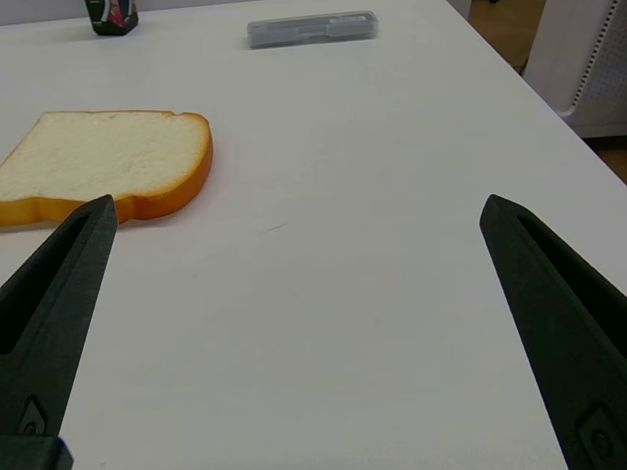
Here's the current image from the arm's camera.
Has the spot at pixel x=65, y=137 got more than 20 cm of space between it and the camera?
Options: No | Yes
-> Yes
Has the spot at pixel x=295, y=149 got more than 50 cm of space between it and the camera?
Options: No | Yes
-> No
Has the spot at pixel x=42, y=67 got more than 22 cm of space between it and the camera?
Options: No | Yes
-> Yes
